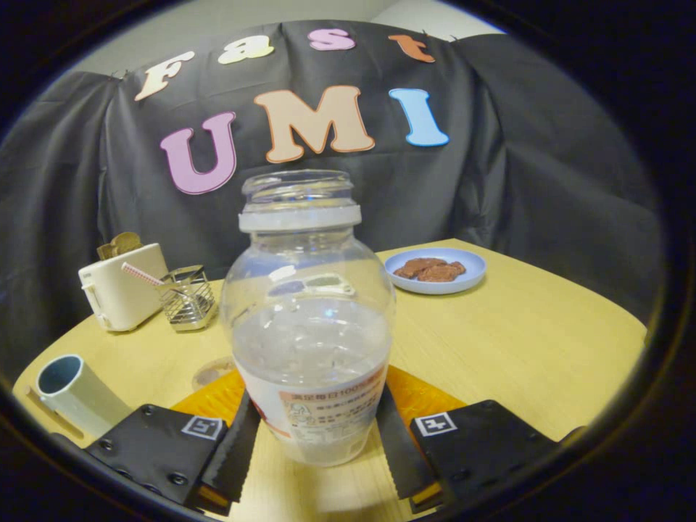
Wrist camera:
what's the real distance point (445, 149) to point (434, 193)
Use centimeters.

Approx. 18.7 centimeters.

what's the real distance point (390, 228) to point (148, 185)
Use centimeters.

Approx. 88.7 centimeters.

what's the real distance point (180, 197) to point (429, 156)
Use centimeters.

Approx. 84.1 centimeters.

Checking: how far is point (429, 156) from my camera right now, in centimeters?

Approx. 66.5 centimeters.

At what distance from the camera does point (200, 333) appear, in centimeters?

Approx. 29.5 centimeters.

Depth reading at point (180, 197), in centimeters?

Approx. 63.9 centimeters.

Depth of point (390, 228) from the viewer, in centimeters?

Approx. 71.3 centimeters.

